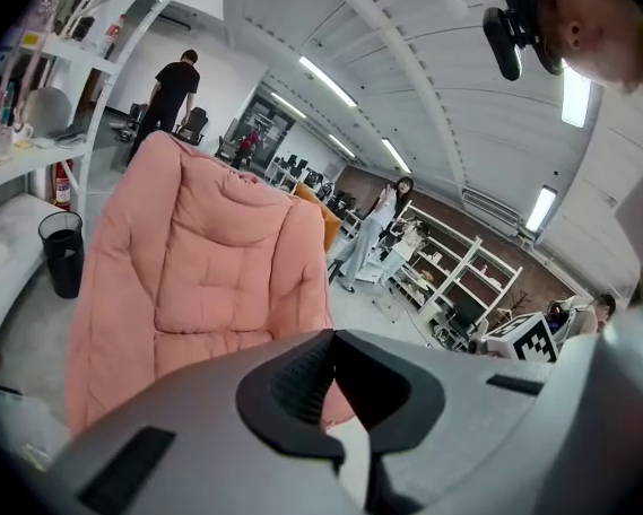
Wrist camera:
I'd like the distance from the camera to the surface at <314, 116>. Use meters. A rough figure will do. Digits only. 4.1
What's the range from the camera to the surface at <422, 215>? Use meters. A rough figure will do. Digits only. 3.9
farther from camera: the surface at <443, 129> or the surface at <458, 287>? surface at <458, 287>
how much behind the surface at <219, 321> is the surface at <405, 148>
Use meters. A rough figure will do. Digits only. 2.9
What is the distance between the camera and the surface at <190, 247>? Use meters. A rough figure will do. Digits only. 0.4
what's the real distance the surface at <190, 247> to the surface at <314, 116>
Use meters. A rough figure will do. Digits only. 5.5
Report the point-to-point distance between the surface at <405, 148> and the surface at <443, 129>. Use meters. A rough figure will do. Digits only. 1.7
